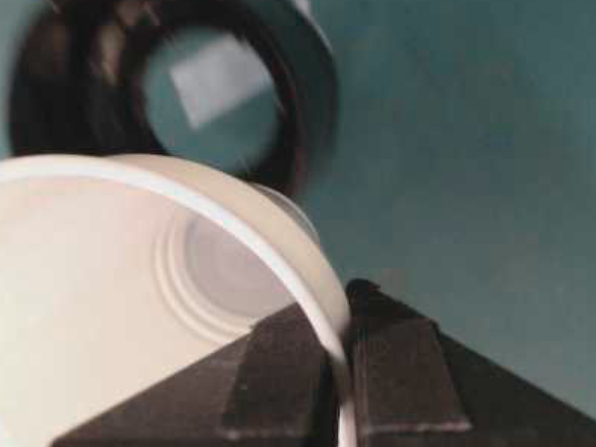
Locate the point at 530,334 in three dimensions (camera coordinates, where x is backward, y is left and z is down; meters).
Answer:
(-0.312, -0.075, 0.036)

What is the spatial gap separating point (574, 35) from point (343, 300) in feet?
0.62

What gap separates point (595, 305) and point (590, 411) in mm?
36

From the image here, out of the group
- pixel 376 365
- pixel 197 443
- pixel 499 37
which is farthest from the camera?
pixel 499 37

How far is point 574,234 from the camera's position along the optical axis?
0.30 meters

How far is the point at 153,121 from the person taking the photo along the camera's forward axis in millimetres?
328

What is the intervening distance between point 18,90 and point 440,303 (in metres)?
0.15

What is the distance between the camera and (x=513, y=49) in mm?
298

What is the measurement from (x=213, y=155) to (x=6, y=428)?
173 mm

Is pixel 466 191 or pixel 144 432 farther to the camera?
pixel 466 191

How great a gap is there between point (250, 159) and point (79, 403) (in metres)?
0.16

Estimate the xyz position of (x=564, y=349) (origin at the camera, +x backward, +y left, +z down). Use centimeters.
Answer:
(-31.0, -8.6, 4.0)

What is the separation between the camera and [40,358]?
16.8 cm

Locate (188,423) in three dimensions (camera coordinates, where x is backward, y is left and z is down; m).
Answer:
(-0.093, 0.010, 0.019)

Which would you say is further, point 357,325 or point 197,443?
point 357,325

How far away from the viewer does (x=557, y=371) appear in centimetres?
31.2

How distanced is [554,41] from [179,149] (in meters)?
0.12

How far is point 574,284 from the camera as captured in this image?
30.6cm

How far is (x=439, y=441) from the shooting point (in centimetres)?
8.8

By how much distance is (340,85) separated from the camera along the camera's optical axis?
31.2 cm

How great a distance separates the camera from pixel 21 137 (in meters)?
0.25

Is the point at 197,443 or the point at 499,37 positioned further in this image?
the point at 499,37

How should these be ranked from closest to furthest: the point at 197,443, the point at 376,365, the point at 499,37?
the point at 197,443 < the point at 376,365 < the point at 499,37
